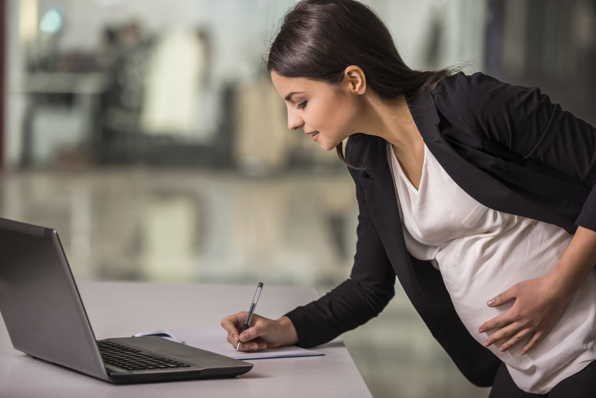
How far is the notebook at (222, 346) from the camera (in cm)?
340.6
